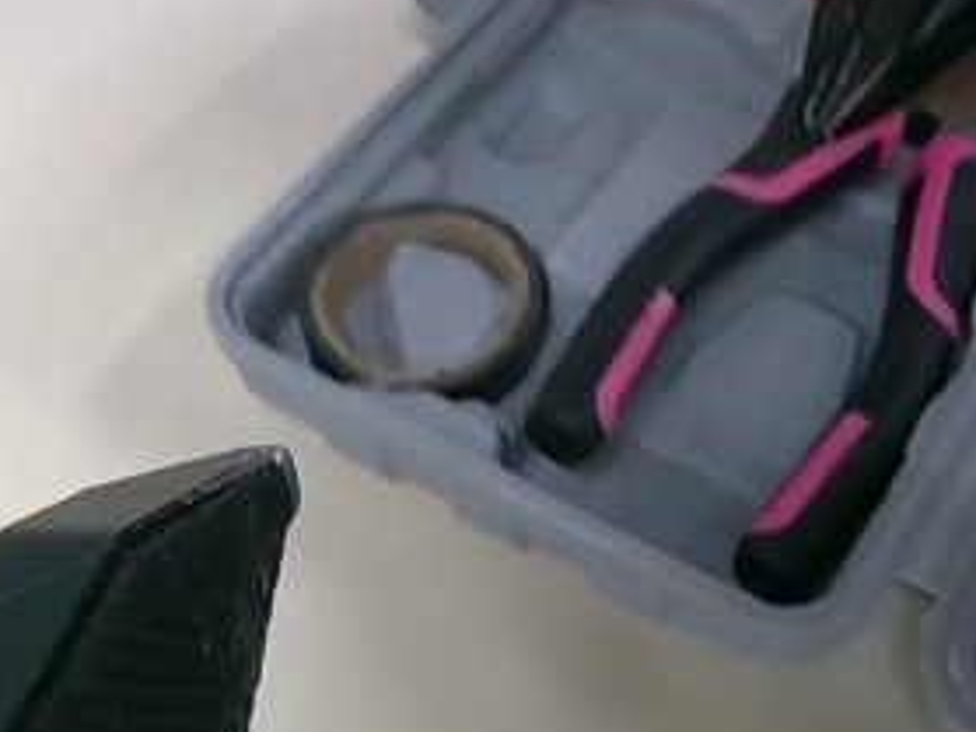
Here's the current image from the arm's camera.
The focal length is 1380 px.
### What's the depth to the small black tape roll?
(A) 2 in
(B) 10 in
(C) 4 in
(B)

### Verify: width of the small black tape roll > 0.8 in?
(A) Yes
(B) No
(A)

